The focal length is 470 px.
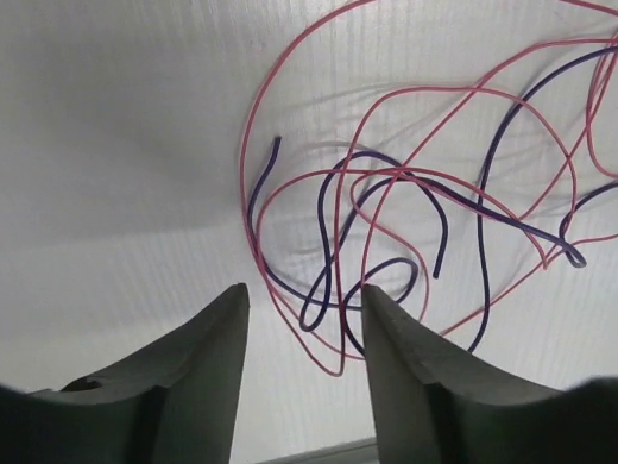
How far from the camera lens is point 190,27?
0.14 metres

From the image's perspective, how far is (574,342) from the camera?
0.26m

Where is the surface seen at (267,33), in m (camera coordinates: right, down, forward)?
(-0.014, -0.061, 0.144)

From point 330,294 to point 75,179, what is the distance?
111 mm

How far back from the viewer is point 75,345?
191mm

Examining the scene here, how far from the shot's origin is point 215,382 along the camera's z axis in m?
0.10

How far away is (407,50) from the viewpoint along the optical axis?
0.509 ft

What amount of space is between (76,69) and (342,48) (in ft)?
0.27

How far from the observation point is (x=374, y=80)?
158 millimetres

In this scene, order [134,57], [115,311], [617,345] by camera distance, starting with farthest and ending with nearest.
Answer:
[617,345] > [115,311] > [134,57]

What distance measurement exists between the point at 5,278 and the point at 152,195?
0.213 feet

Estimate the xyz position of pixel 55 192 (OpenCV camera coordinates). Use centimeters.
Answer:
(-8.7, -1.3, 15.5)

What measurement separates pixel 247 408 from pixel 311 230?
0.11m

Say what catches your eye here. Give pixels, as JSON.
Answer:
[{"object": "cables", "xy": [401, 170]}]

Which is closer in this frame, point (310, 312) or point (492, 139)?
point (492, 139)

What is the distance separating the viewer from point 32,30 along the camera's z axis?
0.427ft

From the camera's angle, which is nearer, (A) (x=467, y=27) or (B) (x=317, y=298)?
(A) (x=467, y=27)

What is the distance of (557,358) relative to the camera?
0.861 feet
